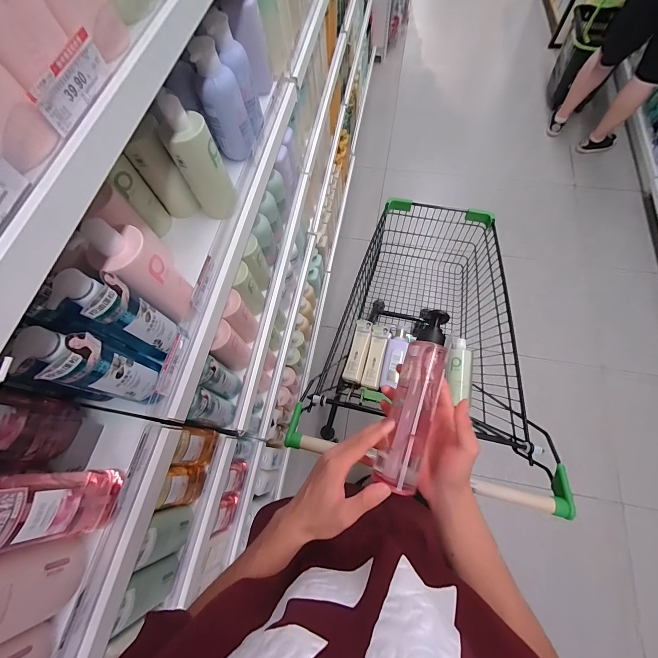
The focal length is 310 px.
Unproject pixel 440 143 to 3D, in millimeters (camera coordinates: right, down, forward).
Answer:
(763, -1270, 2136)

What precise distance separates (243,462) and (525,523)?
1129 mm

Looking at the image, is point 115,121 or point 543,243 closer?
point 115,121

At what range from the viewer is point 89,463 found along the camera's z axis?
1.603 ft

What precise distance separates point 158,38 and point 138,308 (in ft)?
1.066

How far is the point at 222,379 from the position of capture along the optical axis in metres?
0.713

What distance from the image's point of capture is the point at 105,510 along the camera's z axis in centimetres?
44.8

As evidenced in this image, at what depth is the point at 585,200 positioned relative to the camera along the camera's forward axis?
1923 millimetres

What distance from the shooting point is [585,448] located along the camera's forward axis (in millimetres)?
1429

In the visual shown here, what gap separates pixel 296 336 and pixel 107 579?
0.943 meters

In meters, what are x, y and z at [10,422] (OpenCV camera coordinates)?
(-0.376, 0.110, 0.368)

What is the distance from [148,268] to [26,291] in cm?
19.8

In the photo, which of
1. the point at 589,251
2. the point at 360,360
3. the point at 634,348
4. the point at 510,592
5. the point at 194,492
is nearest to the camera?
the point at 510,592

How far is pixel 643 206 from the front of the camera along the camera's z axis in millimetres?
1811

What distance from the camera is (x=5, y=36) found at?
0.247m

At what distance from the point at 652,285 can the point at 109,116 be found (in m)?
2.293

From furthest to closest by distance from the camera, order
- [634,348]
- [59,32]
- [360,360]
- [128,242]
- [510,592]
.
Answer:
[634,348]
[360,360]
[128,242]
[510,592]
[59,32]

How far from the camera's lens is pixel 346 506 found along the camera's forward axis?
13.20 inches

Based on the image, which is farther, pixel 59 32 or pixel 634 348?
pixel 634 348

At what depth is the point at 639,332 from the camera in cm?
153.1

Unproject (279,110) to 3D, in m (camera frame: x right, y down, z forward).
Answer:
(-0.126, -0.553, 0.789)

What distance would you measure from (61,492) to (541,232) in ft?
7.344
